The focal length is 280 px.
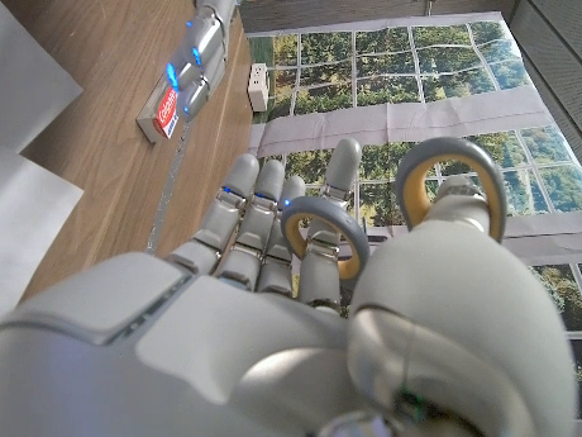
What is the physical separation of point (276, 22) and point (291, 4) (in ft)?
0.470

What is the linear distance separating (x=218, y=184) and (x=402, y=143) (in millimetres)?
473

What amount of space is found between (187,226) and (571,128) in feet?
6.154

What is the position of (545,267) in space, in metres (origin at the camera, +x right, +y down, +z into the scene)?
(0.480, 0.086, 0.479)

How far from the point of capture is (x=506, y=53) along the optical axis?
2.610 ft

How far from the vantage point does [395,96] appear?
0.820 m

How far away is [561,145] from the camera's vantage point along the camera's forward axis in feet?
1.914

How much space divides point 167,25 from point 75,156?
289 millimetres

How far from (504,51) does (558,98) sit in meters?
1.006

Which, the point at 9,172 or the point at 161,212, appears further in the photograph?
the point at 161,212

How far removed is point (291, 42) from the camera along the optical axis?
3.551 ft

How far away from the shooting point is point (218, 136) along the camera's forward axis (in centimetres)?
64.6

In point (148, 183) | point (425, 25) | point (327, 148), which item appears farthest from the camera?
point (425, 25)

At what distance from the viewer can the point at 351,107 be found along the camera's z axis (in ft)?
2.751

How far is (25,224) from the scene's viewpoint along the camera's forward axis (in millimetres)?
220

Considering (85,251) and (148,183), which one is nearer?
(85,251)

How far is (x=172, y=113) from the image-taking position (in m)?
0.427

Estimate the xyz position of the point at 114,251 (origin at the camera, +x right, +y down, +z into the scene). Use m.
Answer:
(-0.195, 0.035, 0.338)

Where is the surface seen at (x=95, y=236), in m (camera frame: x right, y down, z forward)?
(-0.200, 0.017, 0.315)

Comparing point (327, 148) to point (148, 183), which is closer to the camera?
point (148, 183)

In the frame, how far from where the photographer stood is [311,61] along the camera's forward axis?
1.000 m

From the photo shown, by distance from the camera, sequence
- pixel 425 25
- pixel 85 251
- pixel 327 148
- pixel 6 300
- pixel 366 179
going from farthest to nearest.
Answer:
pixel 425 25 > pixel 327 148 > pixel 366 179 > pixel 85 251 > pixel 6 300

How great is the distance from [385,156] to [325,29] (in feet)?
2.113
